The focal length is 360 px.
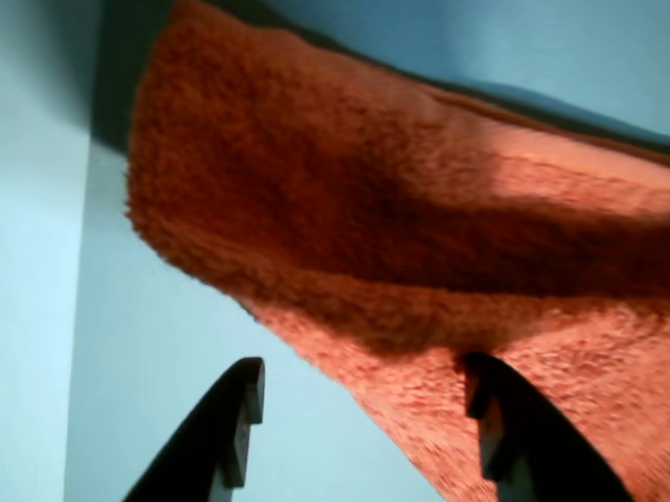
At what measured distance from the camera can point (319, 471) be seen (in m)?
0.17

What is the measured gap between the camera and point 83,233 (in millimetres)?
100

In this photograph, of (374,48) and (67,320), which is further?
(67,320)

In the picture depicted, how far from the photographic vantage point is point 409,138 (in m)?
0.08

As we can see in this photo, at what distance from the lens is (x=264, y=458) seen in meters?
0.16

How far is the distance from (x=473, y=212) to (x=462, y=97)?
27mm

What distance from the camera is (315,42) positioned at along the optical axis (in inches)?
2.96

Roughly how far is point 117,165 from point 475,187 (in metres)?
0.09

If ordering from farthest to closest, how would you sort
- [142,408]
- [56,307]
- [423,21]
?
[142,408] → [56,307] → [423,21]

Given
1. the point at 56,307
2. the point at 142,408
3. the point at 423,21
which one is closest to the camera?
the point at 423,21

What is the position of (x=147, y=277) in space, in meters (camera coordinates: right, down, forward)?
(-0.047, 0.001, 0.108)

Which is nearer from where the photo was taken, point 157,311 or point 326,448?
point 157,311

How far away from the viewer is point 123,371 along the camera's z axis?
0.13 metres

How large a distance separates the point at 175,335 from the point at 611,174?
0.13m

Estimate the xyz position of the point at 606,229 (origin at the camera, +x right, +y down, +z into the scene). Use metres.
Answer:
(0.076, -0.011, 0.092)

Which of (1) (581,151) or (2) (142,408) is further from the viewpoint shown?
(2) (142,408)

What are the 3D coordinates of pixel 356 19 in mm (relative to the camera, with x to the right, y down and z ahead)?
(10, -51, 73)

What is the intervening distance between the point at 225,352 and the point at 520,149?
0.341ft

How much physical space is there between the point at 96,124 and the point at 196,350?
0.243 ft

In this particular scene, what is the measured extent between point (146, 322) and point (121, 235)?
3.2 centimetres

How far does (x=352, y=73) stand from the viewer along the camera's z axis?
7.8cm

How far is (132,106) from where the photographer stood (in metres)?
0.08

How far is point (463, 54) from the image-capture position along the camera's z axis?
76mm
